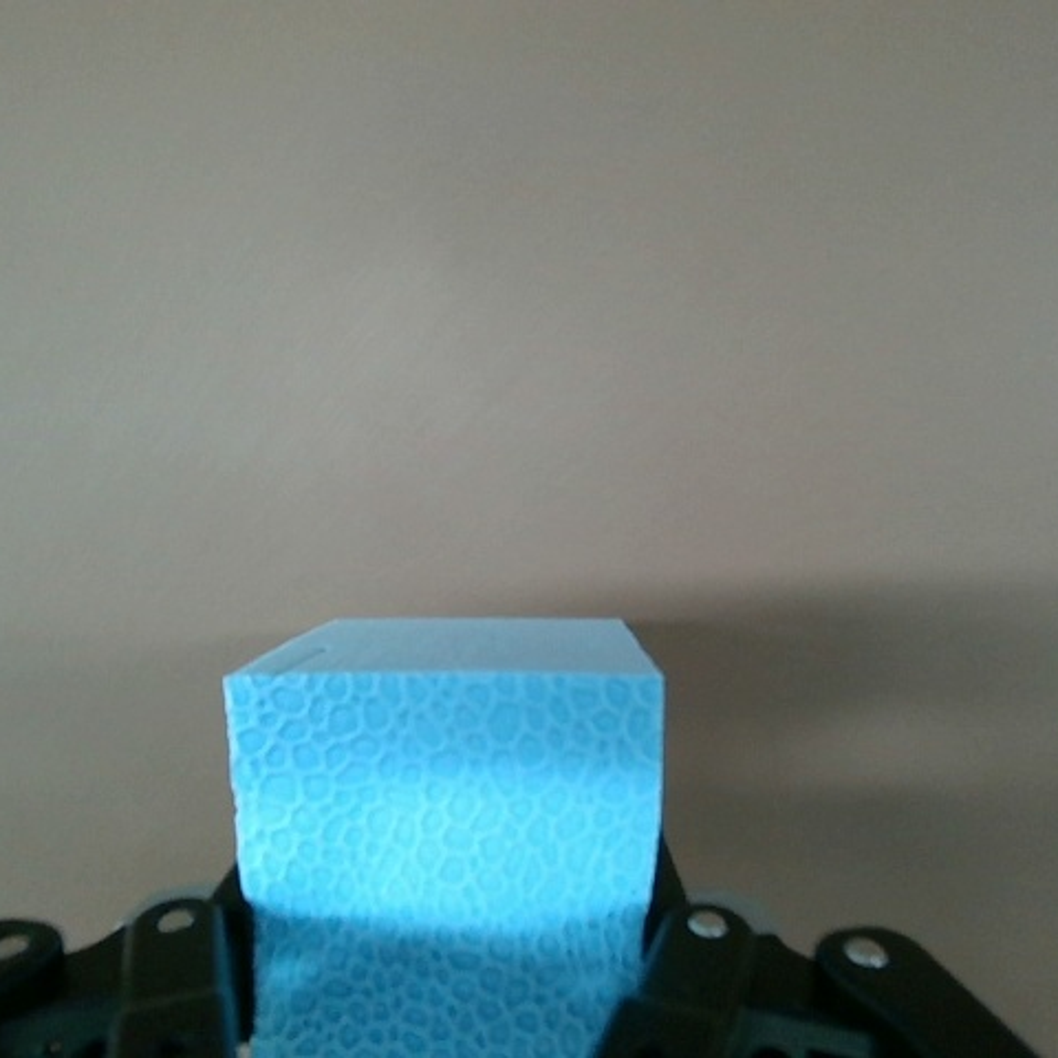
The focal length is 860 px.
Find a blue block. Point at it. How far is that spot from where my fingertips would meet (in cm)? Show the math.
Where the fingertips would meet: at (471, 843), depth ~ 16.4 cm
Blue block: at (446, 781), depth ~ 11.2 cm
Ahead = object depth - fingertip depth = 11.2 - 16.4 = -5.2 cm
Right of the fingertips ~ 0.0 cm
Down from the fingertips ~ -2.7 cm
Straight-line distance = sqrt(ahead**2 + right**2 + down**2) = sqrt((-5.2)**2 + 0.0**2 + (-2.7)**2) = 5.9 cm
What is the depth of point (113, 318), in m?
0.220
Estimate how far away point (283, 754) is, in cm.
11.2
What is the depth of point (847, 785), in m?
0.211
